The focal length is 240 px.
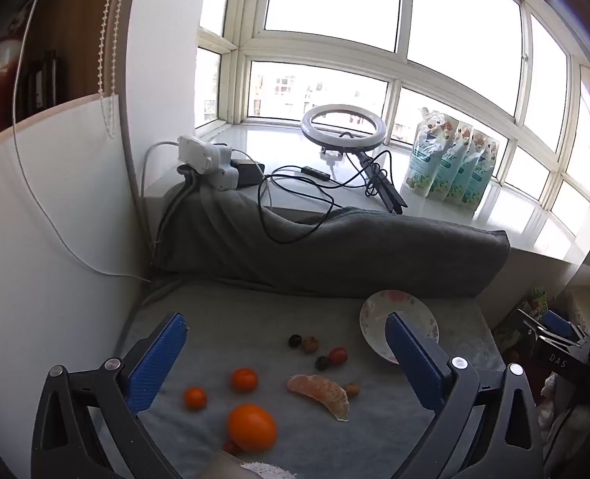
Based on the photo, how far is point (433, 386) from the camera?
0.06 metres

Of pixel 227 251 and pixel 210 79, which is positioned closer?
pixel 227 251

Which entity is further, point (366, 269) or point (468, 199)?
point (468, 199)

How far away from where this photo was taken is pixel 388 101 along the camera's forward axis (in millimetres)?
908

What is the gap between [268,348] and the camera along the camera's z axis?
378 mm

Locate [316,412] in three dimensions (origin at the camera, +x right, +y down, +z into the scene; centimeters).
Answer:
(3.6, 26.6, 29.3)

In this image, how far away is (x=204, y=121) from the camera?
80.0 centimetres

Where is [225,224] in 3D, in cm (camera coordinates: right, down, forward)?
(-11.9, -2.6, 39.0)

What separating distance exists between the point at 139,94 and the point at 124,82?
0.05 metres

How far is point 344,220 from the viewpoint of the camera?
37.7 centimetres

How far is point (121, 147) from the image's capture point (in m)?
0.30

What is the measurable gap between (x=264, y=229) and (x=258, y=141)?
49.9cm

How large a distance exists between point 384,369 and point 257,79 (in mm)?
1161

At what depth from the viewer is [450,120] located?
0.41 m

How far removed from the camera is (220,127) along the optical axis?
33.57 inches

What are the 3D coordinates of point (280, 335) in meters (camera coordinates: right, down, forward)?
(-0.026, 0.174, 0.403)

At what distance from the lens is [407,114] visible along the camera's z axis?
0.96m

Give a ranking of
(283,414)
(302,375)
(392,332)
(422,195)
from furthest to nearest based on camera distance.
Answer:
(422,195) → (302,375) → (283,414) → (392,332)

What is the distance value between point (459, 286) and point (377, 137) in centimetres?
44.4

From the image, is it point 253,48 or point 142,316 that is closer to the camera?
point 142,316

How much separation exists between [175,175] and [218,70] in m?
0.68

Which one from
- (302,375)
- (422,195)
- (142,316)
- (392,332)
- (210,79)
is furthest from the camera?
(210,79)

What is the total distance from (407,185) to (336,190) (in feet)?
0.76
